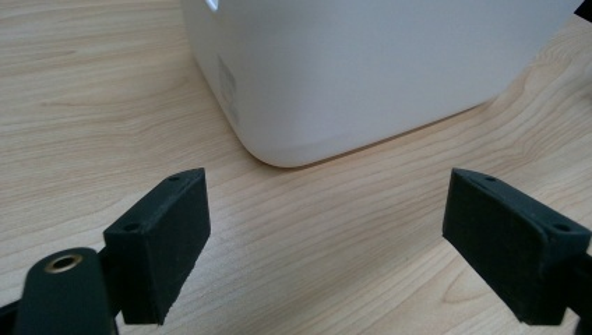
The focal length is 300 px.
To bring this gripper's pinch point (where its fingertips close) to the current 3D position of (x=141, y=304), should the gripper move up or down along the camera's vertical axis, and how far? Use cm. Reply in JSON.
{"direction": "down", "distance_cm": 2.3}

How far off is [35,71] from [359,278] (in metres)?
0.270

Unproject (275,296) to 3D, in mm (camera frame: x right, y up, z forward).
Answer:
(-10, -65, 153)

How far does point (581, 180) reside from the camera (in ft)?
0.765

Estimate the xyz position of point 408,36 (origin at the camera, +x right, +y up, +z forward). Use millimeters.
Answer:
(50, 59, 135)

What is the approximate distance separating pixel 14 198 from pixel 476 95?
312 mm

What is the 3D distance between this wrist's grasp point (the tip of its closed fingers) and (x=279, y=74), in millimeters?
53

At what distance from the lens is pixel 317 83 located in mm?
136

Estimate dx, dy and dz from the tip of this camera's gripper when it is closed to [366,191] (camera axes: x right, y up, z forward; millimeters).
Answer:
(37, -8, 86)

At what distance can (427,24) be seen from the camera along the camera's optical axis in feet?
0.440

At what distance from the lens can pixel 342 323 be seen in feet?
0.493

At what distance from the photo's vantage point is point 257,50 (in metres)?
0.125

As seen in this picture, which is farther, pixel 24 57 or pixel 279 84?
pixel 24 57

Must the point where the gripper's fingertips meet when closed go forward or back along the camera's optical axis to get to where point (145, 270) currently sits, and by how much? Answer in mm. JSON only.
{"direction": "back", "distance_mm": 48}

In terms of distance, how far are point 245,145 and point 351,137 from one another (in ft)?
0.218

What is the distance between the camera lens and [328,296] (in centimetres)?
15.7

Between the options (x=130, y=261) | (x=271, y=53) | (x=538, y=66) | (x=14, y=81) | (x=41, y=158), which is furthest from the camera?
(x=538, y=66)

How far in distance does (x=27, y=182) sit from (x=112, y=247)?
157 mm

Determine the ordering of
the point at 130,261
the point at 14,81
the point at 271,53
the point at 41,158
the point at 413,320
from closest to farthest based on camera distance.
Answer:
the point at 130,261
the point at 271,53
the point at 413,320
the point at 41,158
the point at 14,81

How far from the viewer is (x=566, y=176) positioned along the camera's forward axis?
23.4cm

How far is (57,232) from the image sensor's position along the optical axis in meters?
0.157

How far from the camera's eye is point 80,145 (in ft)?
0.624

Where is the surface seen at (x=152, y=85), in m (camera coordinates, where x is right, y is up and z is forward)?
(-0.110, 0.063, 0.231)

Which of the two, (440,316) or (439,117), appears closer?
(440,316)

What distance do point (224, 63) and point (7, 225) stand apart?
0.140 m

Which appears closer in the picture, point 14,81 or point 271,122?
point 271,122
